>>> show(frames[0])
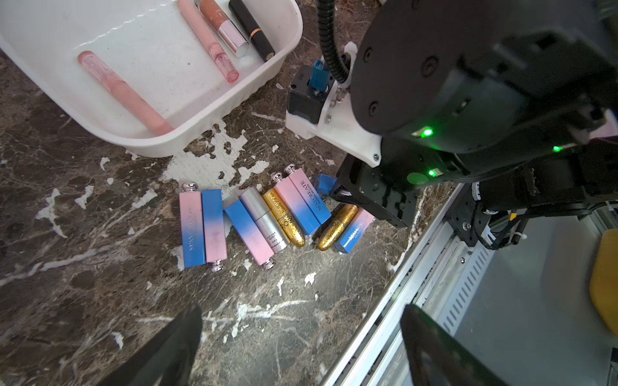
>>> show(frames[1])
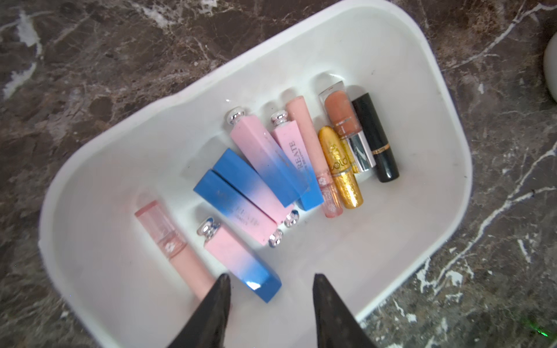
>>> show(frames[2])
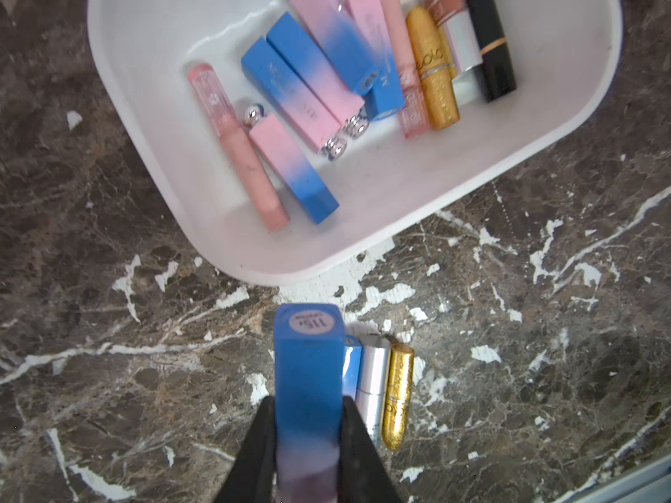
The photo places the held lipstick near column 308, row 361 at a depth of 0.071 m.
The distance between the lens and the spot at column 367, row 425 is 0.204 m.
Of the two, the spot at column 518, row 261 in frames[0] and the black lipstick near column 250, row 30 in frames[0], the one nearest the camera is the black lipstick near column 250, row 30 in frames[0].
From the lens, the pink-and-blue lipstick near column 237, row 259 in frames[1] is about 0.155 m away.
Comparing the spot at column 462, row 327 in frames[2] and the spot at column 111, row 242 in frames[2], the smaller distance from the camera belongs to the spot at column 111, row 242 in frames[2].
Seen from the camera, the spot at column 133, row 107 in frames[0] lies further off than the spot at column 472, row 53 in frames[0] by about 0.158 m.
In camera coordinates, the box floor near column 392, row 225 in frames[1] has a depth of 0.164 m.
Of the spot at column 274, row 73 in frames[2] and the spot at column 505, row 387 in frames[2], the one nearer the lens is the spot at column 274, row 73 in frames[2].
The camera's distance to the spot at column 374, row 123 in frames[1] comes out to 0.176 m.
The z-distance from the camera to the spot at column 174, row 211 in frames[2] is 0.124 m.
